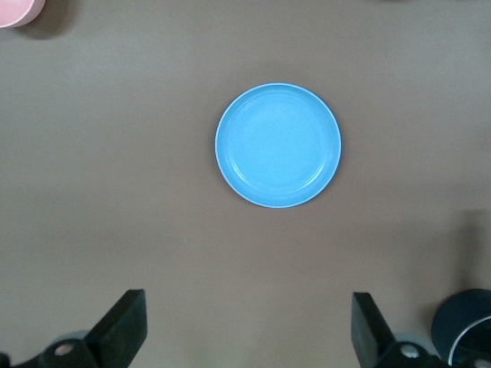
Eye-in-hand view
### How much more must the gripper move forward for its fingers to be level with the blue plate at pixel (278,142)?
0.410 m

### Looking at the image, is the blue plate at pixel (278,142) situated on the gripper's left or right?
Right

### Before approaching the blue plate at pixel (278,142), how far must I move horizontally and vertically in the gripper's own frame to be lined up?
Right by 0.019 m and up by 0.062 m

